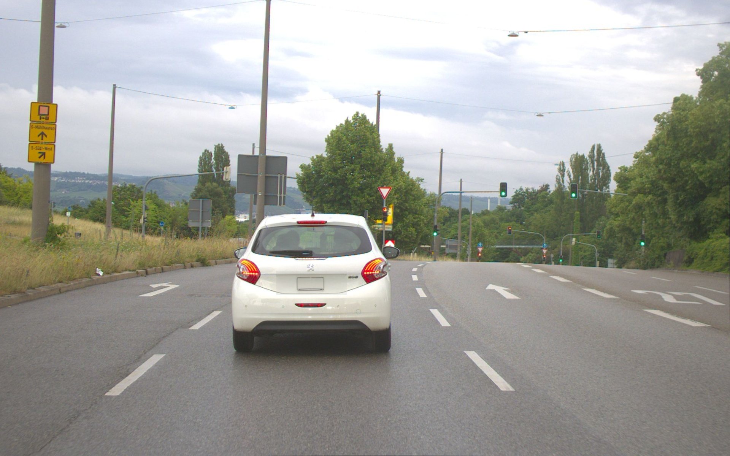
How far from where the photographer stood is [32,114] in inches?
1153

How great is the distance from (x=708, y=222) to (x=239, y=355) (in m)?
44.8

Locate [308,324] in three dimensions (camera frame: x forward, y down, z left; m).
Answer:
(12.63, 0.97, 0.52)

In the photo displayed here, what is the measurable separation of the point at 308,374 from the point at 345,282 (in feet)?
3.48

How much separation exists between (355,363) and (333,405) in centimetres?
290

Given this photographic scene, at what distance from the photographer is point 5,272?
20304 millimetres

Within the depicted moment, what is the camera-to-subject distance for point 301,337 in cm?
1261

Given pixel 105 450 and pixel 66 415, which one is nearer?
pixel 105 450

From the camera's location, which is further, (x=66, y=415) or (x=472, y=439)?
(x=66, y=415)

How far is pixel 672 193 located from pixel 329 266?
177 ft

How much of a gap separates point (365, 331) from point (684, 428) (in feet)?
13.4

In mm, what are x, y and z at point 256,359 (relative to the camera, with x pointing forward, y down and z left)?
(13115, 1359, 1073)

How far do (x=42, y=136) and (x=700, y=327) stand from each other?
17.1 m

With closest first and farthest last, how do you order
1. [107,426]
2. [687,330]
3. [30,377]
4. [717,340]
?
[107,426] → [30,377] → [717,340] → [687,330]

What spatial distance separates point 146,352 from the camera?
45.6 ft

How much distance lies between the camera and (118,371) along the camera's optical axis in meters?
12.4

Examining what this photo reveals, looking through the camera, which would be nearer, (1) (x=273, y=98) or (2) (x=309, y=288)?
(2) (x=309, y=288)

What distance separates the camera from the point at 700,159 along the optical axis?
54298mm

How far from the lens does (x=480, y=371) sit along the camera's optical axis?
12321 millimetres

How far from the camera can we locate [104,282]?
26329 millimetres

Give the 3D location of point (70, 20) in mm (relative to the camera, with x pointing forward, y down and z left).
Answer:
(29169, -4513, 6534)

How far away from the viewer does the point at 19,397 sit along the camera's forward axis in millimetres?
10622

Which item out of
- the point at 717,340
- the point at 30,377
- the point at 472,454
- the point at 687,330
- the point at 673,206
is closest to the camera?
the point at 472,454
